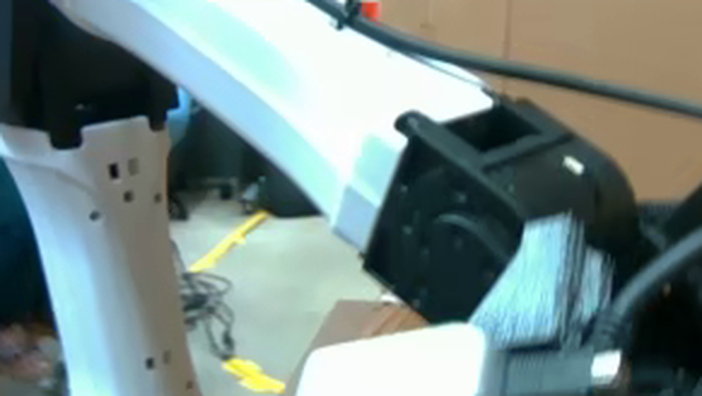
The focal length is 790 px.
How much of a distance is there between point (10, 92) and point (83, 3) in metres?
0.057

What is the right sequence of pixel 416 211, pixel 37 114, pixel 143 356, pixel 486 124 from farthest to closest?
pixel 143 356 > pixel 37 114 > pixel 486 124 > pixel 416 211

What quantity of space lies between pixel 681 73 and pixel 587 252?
0.831 meters

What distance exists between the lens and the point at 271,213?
3.862 meters

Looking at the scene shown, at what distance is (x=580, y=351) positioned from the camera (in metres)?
0.123

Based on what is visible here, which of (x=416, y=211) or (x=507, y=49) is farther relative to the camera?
(x=507, y=49)

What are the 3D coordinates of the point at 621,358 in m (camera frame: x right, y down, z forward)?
(0.044, 0.026, 0.121)

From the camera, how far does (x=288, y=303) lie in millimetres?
3102

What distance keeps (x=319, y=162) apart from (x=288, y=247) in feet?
11.095

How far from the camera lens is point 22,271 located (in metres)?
2.051

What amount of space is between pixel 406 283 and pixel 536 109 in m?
0.081

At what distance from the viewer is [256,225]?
153.02 inches

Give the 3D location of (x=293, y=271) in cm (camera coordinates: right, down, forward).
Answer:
(-22.4, 31.2, 337.6)

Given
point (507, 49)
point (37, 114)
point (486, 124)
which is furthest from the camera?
point (507, 49)

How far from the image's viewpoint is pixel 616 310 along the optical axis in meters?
0.137

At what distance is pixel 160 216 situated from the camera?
43.6 centimetres

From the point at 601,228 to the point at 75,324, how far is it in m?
0.305

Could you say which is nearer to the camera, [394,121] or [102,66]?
[394,121]

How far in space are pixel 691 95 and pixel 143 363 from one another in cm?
71.8

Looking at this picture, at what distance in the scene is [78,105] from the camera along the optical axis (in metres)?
0.391

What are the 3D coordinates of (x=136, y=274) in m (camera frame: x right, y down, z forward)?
(-0.107, 0.040, 0.430)

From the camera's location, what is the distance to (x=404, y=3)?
3.036 ft

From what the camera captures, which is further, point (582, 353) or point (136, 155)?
point (136, 155)
